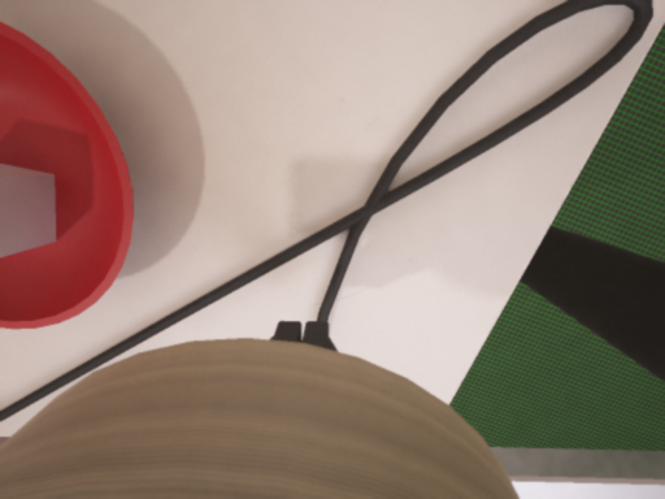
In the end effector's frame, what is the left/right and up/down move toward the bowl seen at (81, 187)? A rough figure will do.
Left 8 cm, up 5 cm
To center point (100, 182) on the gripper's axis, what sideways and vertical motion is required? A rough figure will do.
Left 7 cm, up 5 cm
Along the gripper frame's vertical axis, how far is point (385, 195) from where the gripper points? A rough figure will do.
Up 4 cm
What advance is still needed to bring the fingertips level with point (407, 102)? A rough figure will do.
3 cm
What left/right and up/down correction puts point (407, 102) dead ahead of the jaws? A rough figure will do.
Right 3 cm, up 7 cm
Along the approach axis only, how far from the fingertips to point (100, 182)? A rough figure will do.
2 cm
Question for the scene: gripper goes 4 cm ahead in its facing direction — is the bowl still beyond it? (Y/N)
N
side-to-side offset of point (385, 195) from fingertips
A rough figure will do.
Right 3 cm
